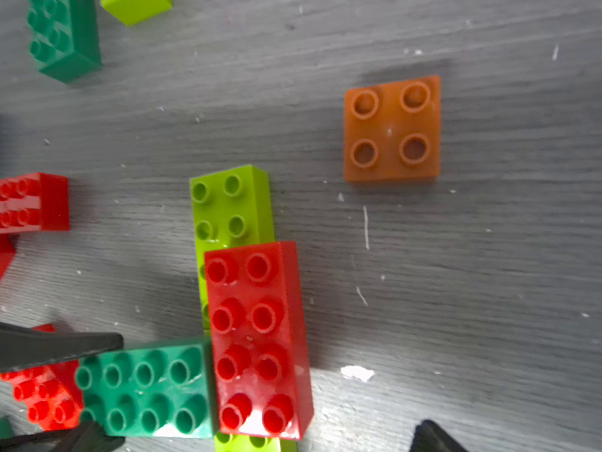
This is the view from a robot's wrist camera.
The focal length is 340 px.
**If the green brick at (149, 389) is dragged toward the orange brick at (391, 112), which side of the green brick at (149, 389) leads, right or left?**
right

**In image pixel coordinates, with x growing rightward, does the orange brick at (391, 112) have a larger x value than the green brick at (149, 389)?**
yes

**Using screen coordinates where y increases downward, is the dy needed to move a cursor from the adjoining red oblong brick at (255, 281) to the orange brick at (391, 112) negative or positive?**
negative

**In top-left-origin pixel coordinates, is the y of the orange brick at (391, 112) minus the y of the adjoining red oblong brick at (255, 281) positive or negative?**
negative

